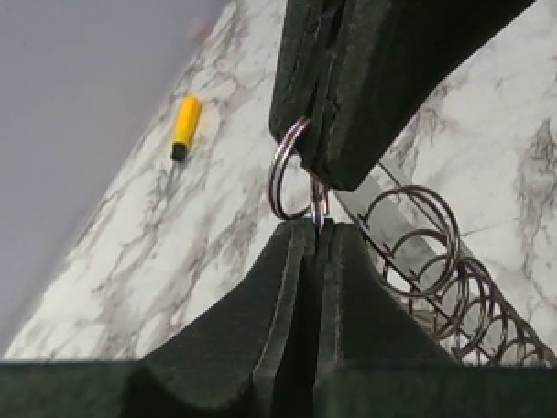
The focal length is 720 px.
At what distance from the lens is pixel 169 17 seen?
90.7cm

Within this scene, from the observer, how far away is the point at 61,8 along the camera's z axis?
79.2 cm

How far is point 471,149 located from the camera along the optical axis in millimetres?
538

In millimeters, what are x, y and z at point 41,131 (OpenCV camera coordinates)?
(-247, -83, 778)

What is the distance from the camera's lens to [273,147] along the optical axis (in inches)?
27.22

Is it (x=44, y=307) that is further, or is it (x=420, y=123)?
(x=44, y=307)

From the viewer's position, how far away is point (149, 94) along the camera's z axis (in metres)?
0.884

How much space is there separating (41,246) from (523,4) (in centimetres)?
71.2

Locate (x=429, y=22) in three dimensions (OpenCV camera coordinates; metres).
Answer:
(0.028, -0.034, 0.128)

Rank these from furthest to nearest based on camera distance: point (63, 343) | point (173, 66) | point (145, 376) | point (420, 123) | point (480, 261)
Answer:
point (173, 66)
point (63, 343)
point (420, 123)
point (480, 261)
point (145, 376)

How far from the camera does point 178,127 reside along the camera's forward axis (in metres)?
0.789

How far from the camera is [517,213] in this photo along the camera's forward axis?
1.561ft

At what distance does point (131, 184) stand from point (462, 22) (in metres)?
0.697

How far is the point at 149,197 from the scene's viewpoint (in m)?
0.764

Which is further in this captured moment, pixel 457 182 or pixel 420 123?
pixel 420 123

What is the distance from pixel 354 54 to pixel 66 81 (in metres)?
0.732

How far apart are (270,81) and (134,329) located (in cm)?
29.5

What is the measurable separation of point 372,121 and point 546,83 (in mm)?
455

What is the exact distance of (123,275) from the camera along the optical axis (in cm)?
70.1

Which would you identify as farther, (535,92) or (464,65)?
(464,65)

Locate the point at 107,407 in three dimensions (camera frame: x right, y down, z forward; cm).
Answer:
(-0.8, 0.9, 3.5)

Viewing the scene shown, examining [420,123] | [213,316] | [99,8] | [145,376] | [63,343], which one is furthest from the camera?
[99,8]

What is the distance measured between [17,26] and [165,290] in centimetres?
32.8
